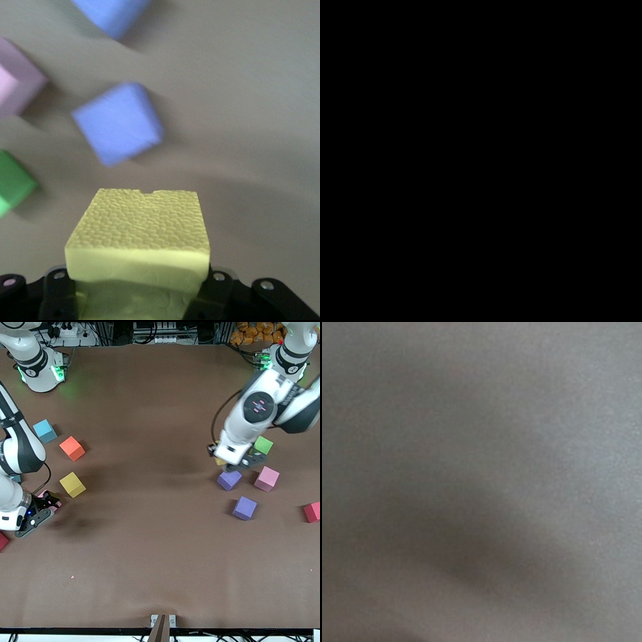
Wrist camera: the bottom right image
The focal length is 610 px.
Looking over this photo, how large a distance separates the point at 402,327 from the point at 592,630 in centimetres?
12.8

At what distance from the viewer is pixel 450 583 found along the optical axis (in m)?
0.222

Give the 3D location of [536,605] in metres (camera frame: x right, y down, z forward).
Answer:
(0.020, 0.045, 0.222)

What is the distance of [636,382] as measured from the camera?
210mm

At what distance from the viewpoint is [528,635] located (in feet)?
0.732

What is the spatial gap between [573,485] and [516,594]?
0.147ft

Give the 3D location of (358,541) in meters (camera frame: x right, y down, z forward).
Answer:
(-0.045, 0.022, 0.221)

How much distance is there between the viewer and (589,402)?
21.2 cm

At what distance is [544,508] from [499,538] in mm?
19

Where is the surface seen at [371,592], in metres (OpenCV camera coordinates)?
(-0.041, 0.041, 0.224)

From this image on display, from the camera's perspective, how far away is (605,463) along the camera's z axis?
0.703 feet

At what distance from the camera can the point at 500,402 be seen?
0.699 feet

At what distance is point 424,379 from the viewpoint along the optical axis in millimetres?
213

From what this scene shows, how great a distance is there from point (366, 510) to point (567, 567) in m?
0.076

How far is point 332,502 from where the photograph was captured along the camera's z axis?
22.0 centimetres

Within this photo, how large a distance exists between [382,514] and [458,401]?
5.0cm

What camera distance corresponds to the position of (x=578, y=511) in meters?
0.217

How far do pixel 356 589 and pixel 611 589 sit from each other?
93 millimetres
